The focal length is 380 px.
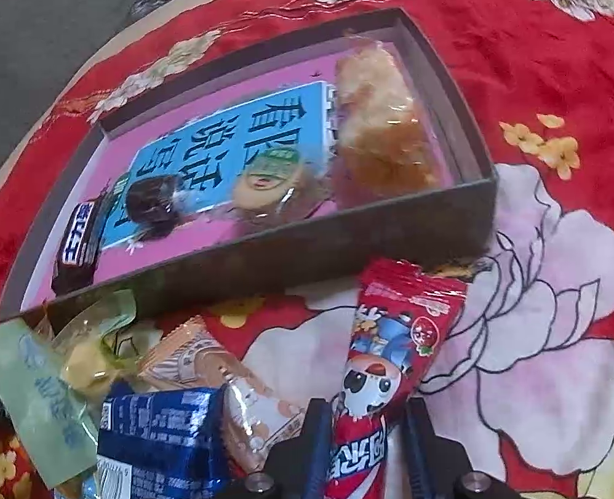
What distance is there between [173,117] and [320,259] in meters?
0.246

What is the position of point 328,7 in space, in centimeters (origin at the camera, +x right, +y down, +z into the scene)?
(1.1, -28.0, 37.0)

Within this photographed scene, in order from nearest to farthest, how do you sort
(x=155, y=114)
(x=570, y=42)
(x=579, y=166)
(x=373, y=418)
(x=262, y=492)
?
1. (x=262, y=492)
2. (x=373, y=418)
3. (x=579, y=166)
4. (x=570, y=42)
5. (x=155, y=114)

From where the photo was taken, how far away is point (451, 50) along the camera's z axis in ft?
0.792

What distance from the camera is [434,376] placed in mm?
112

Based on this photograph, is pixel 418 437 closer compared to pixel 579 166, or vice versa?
pixel 418 437

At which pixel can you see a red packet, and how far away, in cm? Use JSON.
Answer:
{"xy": [374, 424], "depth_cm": 9.7}

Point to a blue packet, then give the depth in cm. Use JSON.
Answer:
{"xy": [159, 449], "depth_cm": 10.8}

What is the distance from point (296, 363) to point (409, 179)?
3.09 inches

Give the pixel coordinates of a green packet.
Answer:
(42,406)

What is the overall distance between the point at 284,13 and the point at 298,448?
1.503 feet

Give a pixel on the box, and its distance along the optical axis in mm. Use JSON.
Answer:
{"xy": [312, 252], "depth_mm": 142}

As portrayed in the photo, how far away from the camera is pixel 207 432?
10.9 centimetres

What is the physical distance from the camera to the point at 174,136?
0.289 meters

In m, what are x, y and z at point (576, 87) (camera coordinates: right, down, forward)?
(0.163, -0.114, 0.181)

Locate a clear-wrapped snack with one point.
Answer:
(251, 406)

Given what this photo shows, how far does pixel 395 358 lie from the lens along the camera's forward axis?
10.5 centimetres

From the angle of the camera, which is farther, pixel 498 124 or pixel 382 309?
pixel 498 124

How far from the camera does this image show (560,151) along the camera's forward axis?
0.507 feet

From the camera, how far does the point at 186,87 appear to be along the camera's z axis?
315 millimetres

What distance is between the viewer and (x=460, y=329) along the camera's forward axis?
118 millimetres

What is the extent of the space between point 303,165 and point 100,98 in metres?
0.480
